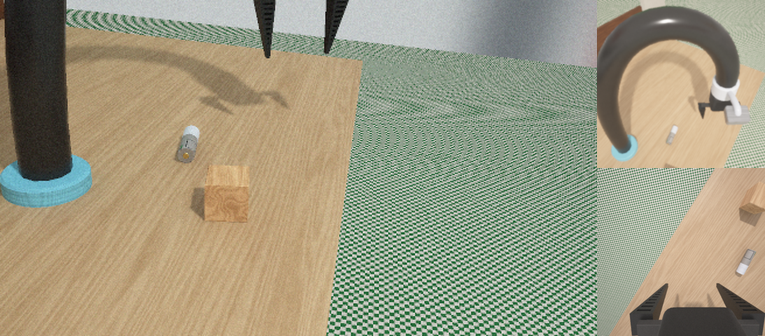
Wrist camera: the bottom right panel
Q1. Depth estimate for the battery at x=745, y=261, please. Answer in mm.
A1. 245 millimeters

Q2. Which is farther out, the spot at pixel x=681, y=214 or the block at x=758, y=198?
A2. the spot at pixel x=681, y=214

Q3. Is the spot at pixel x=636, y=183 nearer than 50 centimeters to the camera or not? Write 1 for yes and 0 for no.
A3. 0

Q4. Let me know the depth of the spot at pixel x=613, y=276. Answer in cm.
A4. 130.2 centimeters

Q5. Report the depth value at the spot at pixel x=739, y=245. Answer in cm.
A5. 25.7 centimeters

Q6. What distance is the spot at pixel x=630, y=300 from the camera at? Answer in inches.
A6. 53.2 inches

